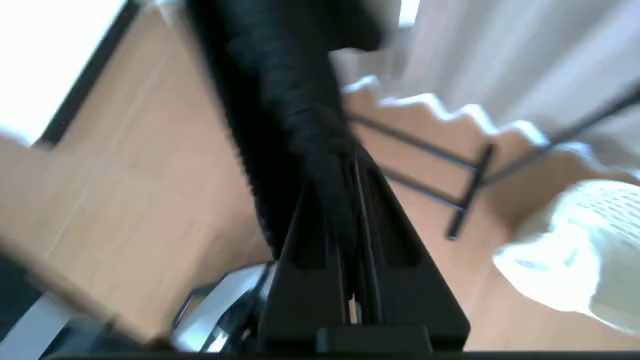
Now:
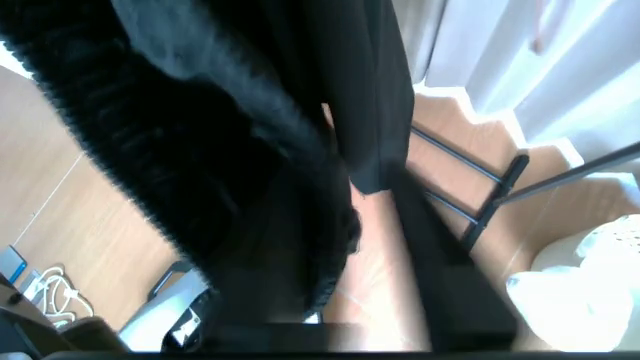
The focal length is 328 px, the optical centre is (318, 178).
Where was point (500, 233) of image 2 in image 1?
[482, 215]
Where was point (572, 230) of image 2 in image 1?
[542, 203]
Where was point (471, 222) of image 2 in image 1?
[457, 209]
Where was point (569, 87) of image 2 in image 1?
[520, 82]
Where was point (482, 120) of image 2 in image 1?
[452, 117]
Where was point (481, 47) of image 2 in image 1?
[442, 56]
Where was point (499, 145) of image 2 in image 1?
[470, 138]
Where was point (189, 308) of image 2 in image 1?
[214, 329]
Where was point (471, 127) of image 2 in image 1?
[443, 125]
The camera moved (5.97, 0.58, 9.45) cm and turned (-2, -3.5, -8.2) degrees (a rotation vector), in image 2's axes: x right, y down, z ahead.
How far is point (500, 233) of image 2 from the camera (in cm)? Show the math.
Match in image 1: (482, 215)
Lens distortion: small
Corrected for the turn = (482, 215) rotated by (2, 3.5, 8.2) degrees = (501, 230)
Disparity in y = 230 - 233 = -3 px, too small to triangulate
Depth ≈ 109.8 cm
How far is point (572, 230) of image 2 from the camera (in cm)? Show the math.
Match in image 1: (542, 203)
Lens distortion: small
Corrected for the turn = (542, 203) rotated by (2, 3.5, 8.2) degrees = (566, 227)
Disparity in x = 566 - 572 = -6 px, too small to triangulate
Depth ≈ 106.1 cm
